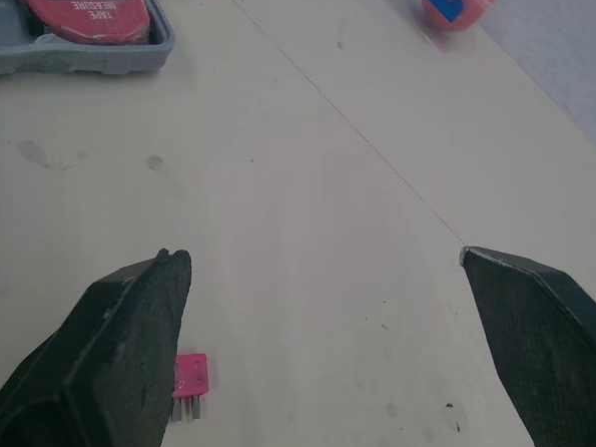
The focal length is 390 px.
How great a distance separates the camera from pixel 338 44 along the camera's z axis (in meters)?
0.333

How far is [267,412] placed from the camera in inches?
6.45

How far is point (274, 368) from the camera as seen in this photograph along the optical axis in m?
0.174

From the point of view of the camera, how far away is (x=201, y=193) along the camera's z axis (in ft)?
0.661

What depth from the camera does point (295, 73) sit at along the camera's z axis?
28.7 centimetres

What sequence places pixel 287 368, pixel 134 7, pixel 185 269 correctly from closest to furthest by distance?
pixel 185 269 → pixel 287 368 → pixel 134 7

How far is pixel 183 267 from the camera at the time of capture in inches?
3.84

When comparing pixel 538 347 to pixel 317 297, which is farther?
pixel 317 297

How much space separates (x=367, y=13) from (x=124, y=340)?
0.404 metres

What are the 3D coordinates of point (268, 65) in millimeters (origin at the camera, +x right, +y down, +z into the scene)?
(-20, -110, 278)

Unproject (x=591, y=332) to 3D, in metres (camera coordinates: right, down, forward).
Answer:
(0.045, 0.017, 0.060)

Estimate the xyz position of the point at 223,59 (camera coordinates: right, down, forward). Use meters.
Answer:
(-0.048, -0.107, 0.259)

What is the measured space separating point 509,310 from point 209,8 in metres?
0.281

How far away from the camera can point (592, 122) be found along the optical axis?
1.789 ft

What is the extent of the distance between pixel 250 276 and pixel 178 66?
0.450 ft

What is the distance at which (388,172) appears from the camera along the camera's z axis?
27.9cm

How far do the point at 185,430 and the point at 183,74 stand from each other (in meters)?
0.189

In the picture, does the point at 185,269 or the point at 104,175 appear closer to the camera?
the point at 185,269

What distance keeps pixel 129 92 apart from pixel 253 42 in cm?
10.8

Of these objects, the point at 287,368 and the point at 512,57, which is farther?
the point at 512,57

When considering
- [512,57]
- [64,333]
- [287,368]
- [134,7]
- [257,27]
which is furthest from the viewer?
[512,57]

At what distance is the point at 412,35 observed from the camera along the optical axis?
1.334 feet

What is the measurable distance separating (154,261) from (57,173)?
0.120 meters
